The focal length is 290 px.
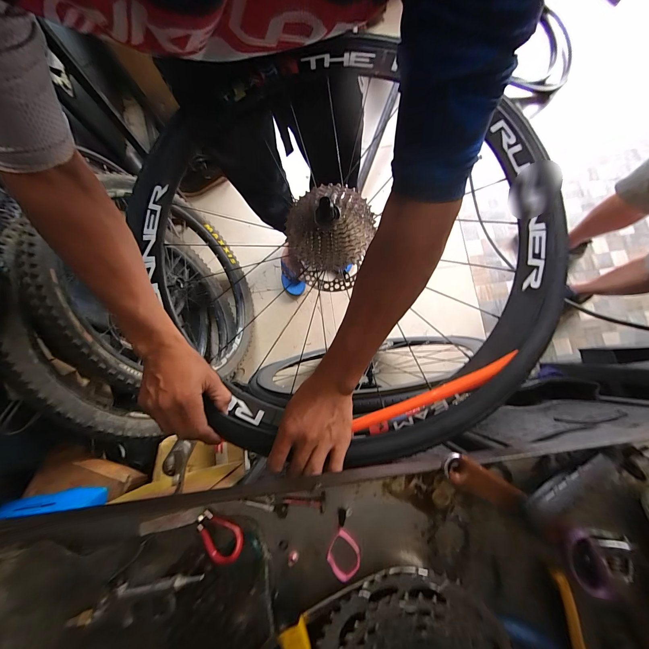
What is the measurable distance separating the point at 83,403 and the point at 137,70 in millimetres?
1098

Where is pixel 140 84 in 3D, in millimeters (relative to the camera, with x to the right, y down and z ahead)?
(-640, -833, 1007)

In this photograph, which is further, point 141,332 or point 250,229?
point 250,229

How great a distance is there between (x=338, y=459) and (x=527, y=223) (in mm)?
420

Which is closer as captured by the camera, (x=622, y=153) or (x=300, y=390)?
(x=300, y=390)

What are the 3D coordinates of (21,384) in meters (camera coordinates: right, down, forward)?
(-0.598, 0.118, 0.573)

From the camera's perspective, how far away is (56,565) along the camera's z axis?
0.284 meters

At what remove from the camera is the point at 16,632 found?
0.281 meters

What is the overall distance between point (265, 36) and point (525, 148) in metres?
0.378

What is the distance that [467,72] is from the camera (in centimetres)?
21.0

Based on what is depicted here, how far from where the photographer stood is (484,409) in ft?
1.250

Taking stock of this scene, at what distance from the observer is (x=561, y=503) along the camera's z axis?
0.255 meters

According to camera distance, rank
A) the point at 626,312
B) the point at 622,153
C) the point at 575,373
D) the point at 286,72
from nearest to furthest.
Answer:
the point at 286,72 < the point at 575,373 < the point at 626,312 < the point at 622,153

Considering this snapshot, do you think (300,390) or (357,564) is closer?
(357,564)

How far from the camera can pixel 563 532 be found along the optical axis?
274mm

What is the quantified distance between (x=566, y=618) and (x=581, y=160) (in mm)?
1777

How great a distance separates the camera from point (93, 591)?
0.280 metres

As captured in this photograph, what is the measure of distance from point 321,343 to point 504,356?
0.853 m

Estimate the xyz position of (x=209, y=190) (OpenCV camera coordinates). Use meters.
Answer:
(-0.492, -0.573, 1.242)

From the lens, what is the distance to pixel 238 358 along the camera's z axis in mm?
1038

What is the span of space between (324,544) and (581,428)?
34.3cm

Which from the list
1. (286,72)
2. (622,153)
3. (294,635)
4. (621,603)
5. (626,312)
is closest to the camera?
(294,635)

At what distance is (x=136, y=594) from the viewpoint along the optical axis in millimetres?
273
